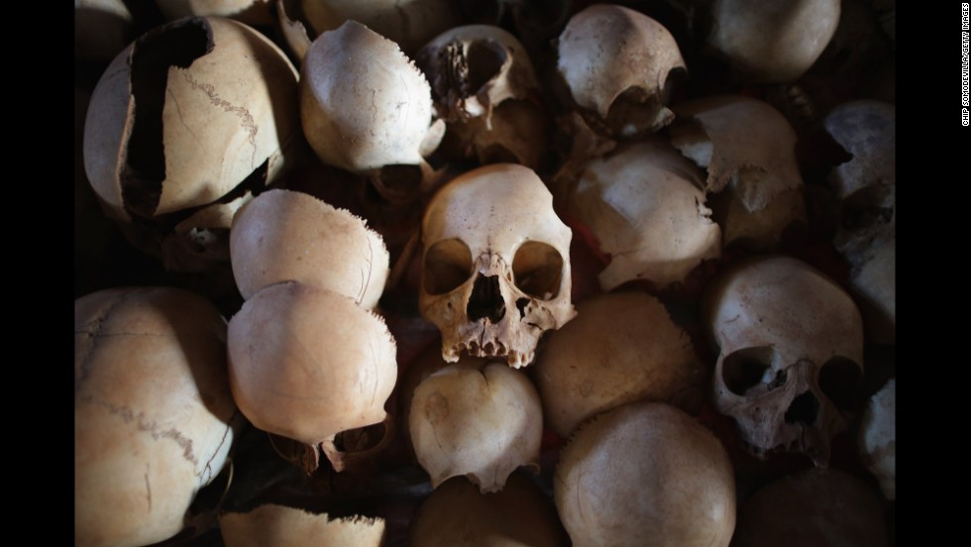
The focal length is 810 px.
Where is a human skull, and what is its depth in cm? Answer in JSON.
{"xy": [190, 134], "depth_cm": 53.0}
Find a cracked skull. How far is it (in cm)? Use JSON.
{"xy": [785, 354], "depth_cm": 56.7}
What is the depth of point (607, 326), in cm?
59.7
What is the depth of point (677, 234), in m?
0.586
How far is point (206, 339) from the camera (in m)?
0.531
